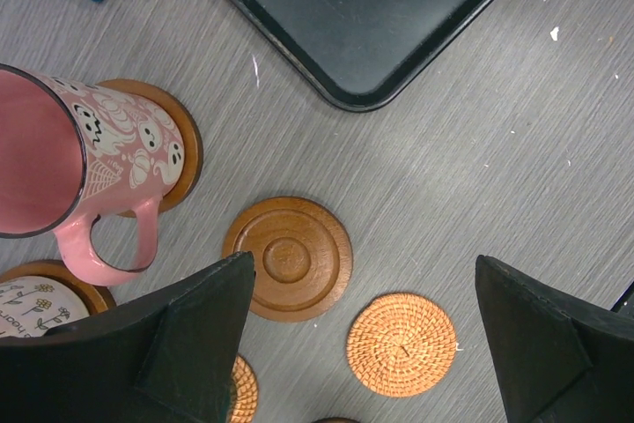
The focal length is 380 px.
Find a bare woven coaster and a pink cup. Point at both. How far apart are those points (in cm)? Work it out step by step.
Bare woven coaster: at (401, 332), depth ≈ 33.9 cm
Pink cup: at (91, 143), depth ≈ 19.3 cm
Gap in the image plane ≈ 22.3 cm
Depth gap = 33.9 - 19.3 = 14.6 cm
Distance = sqrt(gap in the image plane^2 + depth gap^2) = sqrt(22.3^2 + 14.6^2) = 26.7 cm
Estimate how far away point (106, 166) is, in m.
0.204
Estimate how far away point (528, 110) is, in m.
0.313
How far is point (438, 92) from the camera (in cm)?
30.9
